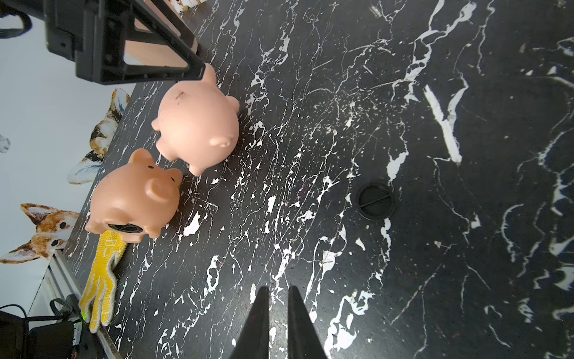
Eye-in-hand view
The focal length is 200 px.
Can you see the darker tan piggy bank? Return a boolean.
Answer: True
Distance of the pale pink piggy bank near (199, 124) from the lens (m)? A rough figure will do.
Answer: 0.25
